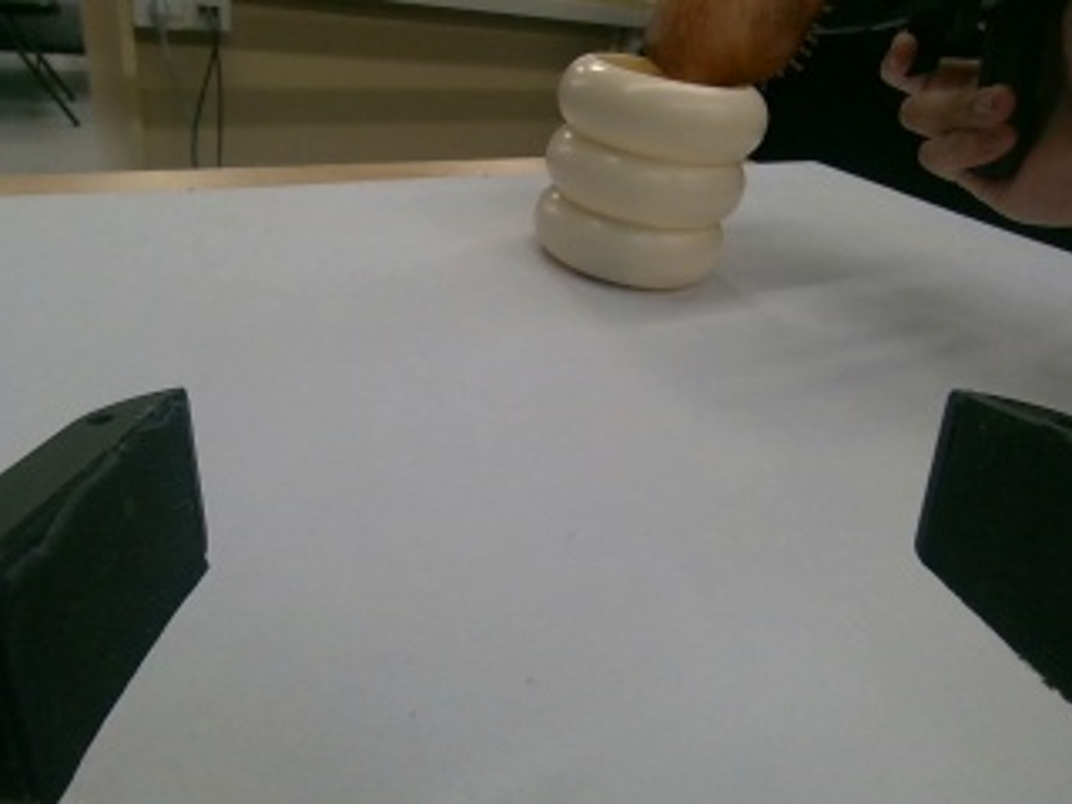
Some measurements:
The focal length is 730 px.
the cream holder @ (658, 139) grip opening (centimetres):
9.8
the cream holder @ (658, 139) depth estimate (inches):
13.1
